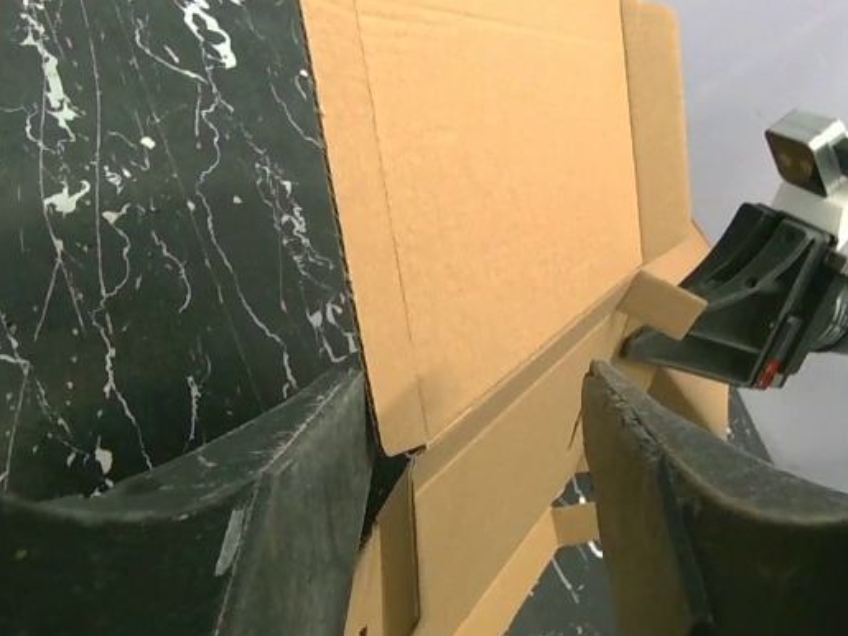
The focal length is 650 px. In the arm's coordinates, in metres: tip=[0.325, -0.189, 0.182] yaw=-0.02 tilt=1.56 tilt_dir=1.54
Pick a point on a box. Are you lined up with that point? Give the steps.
Box: at (503, 93)
Going straight down, the gripper lands at: (437, 393)
Error right in the image ≈ -0.010 m, ignoring height (the point only appears right of the landing spot because of the viewpoint)
Error up in the image ≈ 0.083 m
Image right, in the arm's axes = (cos(yaw), sin(yaw)) = (cos(-0.02), sin(-0.02)) = (1.000, -0.020)
Image up, in the arm's axes = (-sin(yaw), cos(yaw)) = (0.020, 1.000)
Move = error right * image right + error up * image up = -0.010 * (1.000, -0.020) + 0.083 * (0.020, 1.000) = (-0.008, 0.083) m
New position = tip + move = (0.325, -0.189) + (-0.008, 0.083) = (0.317, -0.106) m
Length of the move = sqrt((-0.008)^2 + 0.083^2) = 0.083 m
Lined up (within 0.02 m)? 0.083 >= 0.02, so no
